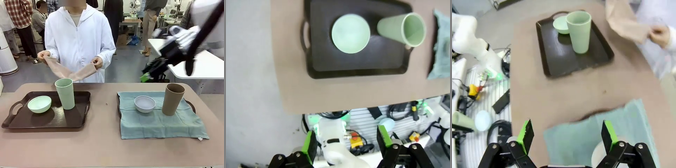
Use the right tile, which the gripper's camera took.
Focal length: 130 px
In this image, is pixel (547, 67) over 20 cm away from the camera? Return JSON.

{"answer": true}

Find which of pixel (469, 52) and pixel (482, 162) lies farther from the camera. Return JSON.

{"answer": "pixel (469, 52)"}

pixel (577, 147) further from lens than pixel (608, 91)
Return JSON.

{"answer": false}

please estimate depth for pixel (509, 35)
(Unit: cm) Round it. Return JSON.

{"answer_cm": 203}

How far away from the viewer does pixel (566, 26) sit (cm)? Round it. Return JSON.

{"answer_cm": 53}

